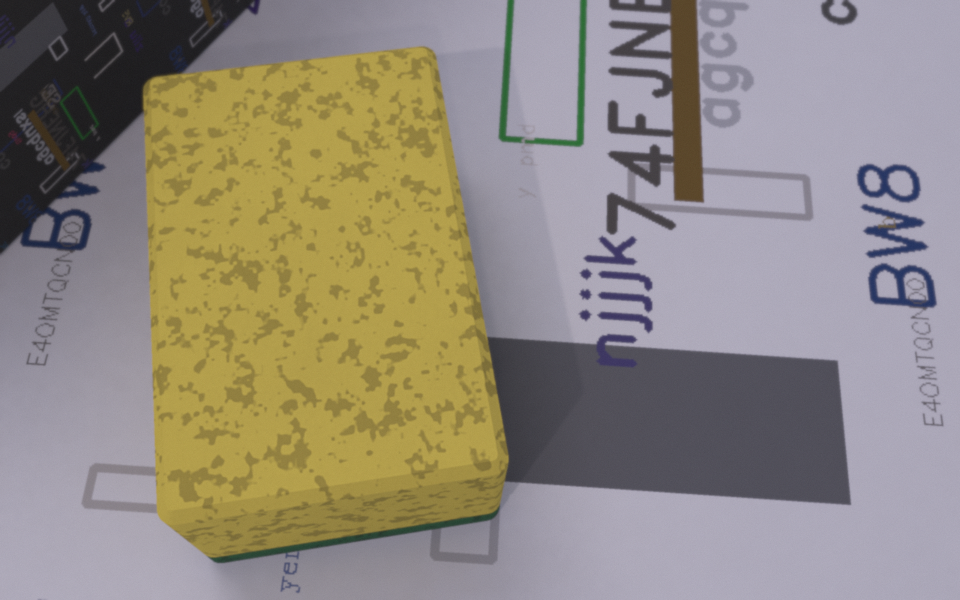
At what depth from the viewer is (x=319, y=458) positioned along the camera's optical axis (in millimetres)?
170

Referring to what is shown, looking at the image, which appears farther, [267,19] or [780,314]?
[267,19]

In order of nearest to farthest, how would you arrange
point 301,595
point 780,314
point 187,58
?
point 301,595, point 780,314, point 187,58

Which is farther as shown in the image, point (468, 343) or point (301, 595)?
point (301, 595)

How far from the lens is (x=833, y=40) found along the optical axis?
0.859 ft

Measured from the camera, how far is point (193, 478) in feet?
0.553

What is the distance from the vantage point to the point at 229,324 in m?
0.180

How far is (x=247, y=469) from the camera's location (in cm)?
16.9

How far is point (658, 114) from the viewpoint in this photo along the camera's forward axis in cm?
25.1

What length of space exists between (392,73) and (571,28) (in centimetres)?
7.5

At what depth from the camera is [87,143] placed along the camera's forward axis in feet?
0.769

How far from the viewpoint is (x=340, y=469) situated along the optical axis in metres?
0.170

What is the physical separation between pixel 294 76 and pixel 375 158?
0.026 meters

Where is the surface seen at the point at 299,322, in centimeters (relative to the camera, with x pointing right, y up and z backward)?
(-3.3, -0.4, -18.1)

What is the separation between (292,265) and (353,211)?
0.053ft

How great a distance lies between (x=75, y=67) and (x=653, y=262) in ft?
0.449

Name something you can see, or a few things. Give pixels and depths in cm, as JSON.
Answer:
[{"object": "sponge", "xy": [314, 308], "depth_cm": 18.2}]

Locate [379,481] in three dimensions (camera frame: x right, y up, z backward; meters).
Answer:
(-0.017, -0.031, -0.170)
